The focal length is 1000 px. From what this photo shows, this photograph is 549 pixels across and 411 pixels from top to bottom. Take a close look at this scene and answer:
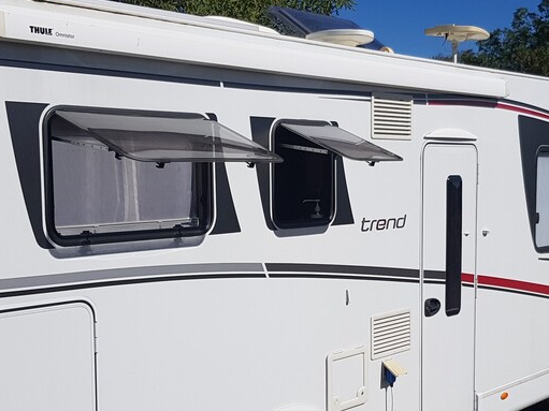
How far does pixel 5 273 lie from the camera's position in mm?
3768

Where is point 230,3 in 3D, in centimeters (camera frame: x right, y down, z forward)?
(-48, -224, 1137)

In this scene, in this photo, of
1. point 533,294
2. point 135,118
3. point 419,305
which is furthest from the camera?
point 533,294

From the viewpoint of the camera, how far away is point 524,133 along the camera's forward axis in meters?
7.24

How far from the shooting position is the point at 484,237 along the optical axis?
665 cm

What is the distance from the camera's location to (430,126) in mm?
6220

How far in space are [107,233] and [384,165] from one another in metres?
2.11

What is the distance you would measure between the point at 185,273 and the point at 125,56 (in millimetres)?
976

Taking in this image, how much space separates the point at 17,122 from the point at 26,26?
366 millimetres

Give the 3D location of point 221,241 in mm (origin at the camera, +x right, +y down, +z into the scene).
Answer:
(-245, 174, 4690)

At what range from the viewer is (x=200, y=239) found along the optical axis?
4586 millimetres

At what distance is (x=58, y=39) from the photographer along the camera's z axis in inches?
158

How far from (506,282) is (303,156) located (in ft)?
7.64

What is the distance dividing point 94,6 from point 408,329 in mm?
2712

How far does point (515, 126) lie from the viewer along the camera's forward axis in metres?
7.12

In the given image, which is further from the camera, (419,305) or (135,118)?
(419,305)

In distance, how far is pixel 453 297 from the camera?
633 cm

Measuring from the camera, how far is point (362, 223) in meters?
5.59

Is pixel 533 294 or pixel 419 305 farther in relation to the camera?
pixel 533 294

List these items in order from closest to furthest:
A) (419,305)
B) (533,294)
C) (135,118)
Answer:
(135,118)
(419,305)
(533,294)

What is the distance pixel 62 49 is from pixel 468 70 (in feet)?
10.8

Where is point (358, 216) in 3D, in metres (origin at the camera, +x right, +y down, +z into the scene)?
(0.47, 0.06, 5.57)
